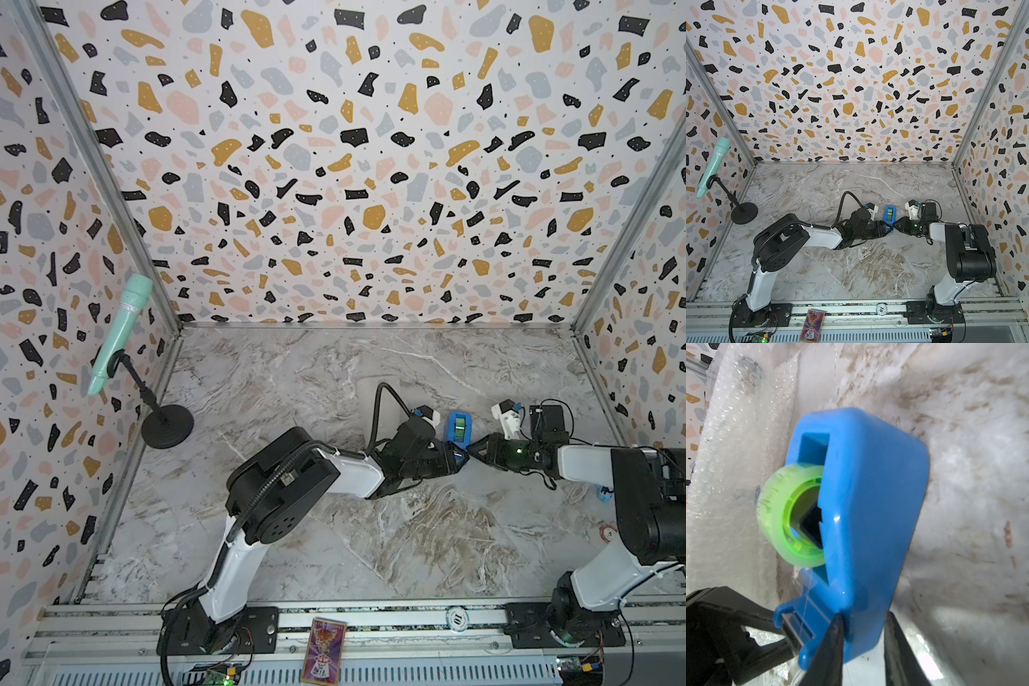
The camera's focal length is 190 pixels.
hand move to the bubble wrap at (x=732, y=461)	12.7 cm to the left, 4.7 cm up, 12.1 cm forward
